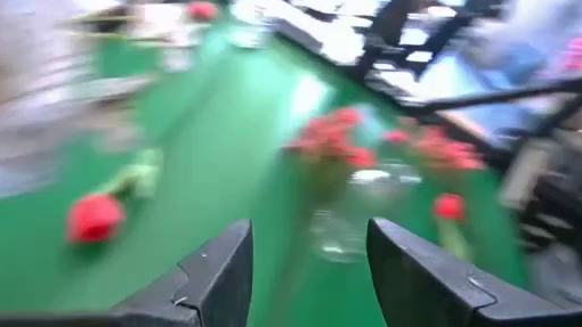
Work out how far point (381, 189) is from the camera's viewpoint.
Around 37.1 centimetres.
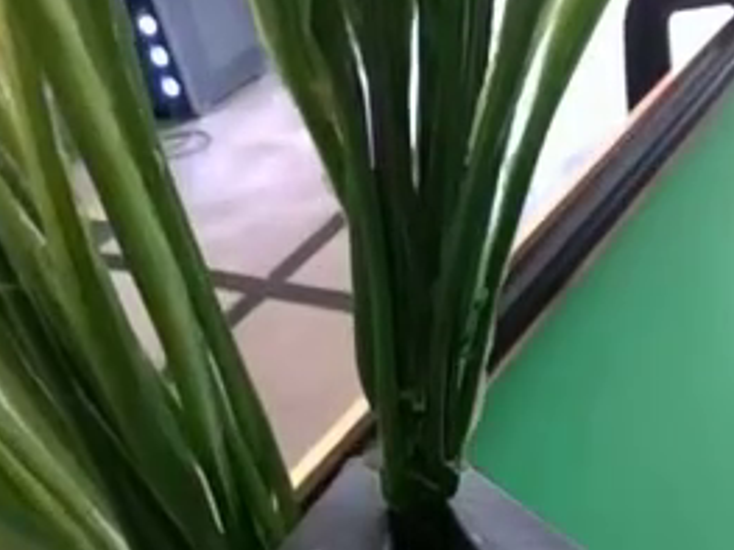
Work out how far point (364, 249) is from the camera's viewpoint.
Around 9.0 centimetres.
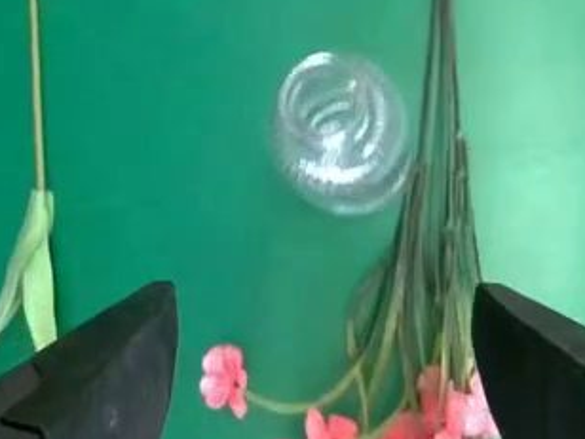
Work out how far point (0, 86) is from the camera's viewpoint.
Around 37.1 centimetres.
